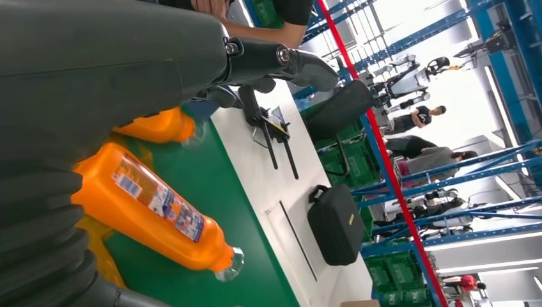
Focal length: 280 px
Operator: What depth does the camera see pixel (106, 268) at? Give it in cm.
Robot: 34.0
